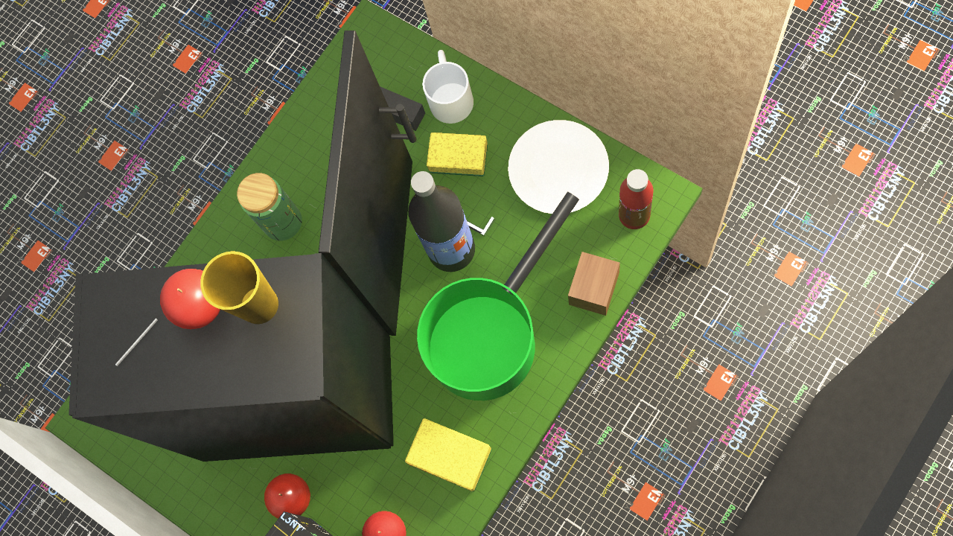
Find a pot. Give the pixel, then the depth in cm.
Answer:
[485,326], 172.2 cm

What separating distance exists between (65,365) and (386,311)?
132.0 centimetres

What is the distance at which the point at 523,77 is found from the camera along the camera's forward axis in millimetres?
2190

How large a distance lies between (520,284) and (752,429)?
1.019m

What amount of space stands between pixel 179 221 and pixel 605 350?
108.0 cm

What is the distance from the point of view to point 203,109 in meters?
2.810

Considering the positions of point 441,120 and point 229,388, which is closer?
point 229,388

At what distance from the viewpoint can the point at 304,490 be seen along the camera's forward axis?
1640 millimetres

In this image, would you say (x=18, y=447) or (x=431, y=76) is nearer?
(x=18, y=447)

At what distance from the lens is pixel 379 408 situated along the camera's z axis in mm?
1599

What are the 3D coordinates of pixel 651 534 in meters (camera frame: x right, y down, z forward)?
(0.378, 0.573, 2.406)

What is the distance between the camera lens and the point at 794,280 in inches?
99.47

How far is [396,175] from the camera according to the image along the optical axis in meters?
1.687

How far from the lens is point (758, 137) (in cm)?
263.1

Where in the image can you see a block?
(593, 284)

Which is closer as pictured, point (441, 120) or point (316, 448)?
point (316, 448)

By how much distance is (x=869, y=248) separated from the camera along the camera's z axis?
99.55 inches

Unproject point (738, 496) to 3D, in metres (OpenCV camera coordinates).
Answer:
(0.566, 0.494, 2.408)

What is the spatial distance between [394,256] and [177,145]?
1.291 m
